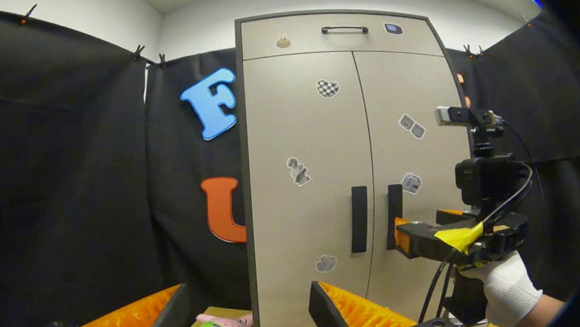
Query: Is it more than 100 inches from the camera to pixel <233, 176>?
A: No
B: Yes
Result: A
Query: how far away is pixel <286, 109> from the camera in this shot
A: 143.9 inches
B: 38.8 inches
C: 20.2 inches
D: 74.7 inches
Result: C
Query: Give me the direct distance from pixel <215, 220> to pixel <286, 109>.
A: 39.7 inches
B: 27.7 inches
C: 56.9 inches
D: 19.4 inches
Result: B
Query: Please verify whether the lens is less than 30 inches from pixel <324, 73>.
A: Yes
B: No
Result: A
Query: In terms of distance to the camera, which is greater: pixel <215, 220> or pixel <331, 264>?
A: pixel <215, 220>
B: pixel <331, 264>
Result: A
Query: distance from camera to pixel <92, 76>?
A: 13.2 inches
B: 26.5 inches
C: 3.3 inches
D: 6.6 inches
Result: B
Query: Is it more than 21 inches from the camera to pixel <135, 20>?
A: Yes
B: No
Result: A
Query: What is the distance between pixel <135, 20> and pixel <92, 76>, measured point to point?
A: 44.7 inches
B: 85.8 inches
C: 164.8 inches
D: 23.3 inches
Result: A
